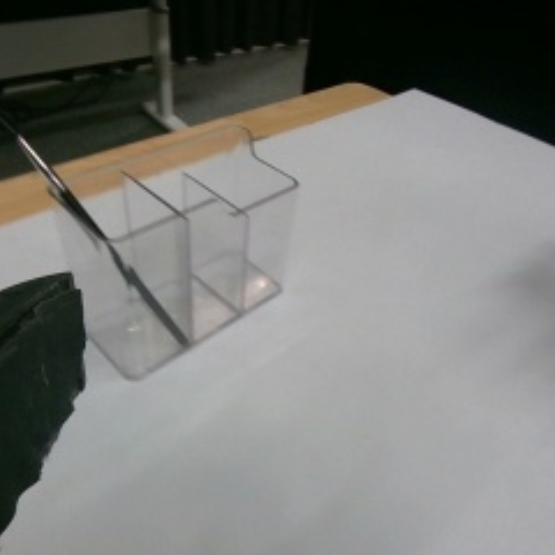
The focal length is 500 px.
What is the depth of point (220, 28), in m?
2.37
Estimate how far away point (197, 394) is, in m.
0.29
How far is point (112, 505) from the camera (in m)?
0.24
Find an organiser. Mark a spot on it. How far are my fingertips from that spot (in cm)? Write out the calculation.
Where the fingertips would meet: pixel (320, 311), depth: about 11.4 cm
Organiser: pixel (176, 241), depth: about 24.9 cm
Forward = object depth - fingertip depth = 24.9 - 11.4 = 13.5 cm
Right of the fingertips: about -6.0 cm
Down from the fingertips: about -2.6 cm
Total distance = sqrt(forward^2 + right^2 + down^2) = sqrt(13.5^2 + (-6.0)^2 + (-2.6)^2) = 15.0 cm
